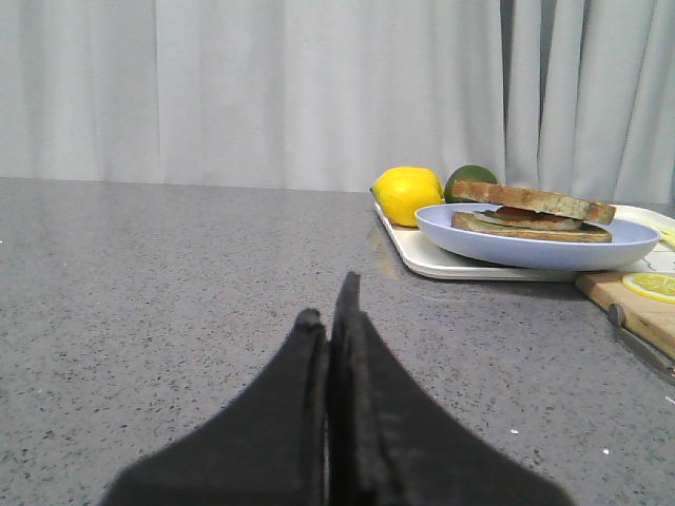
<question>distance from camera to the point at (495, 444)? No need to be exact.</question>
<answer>0.26 meters</answer>
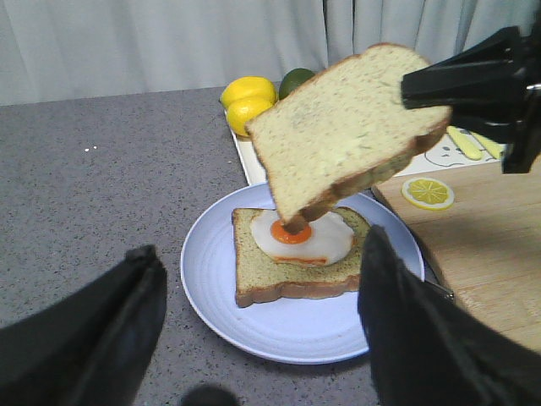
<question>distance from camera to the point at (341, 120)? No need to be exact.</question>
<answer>0.29 meters</answer>
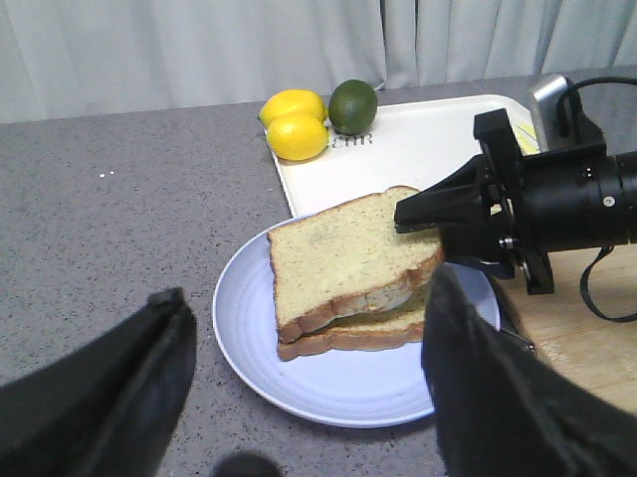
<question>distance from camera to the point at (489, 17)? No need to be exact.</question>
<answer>0.78 meters</answer>
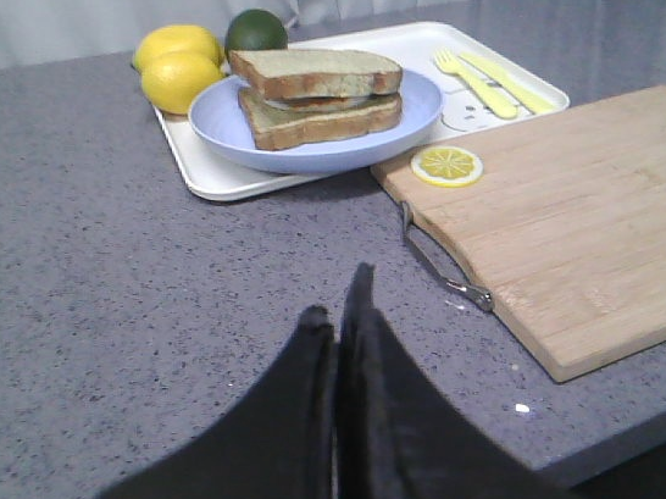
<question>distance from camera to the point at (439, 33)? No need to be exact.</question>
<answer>0.73 meters</answer>
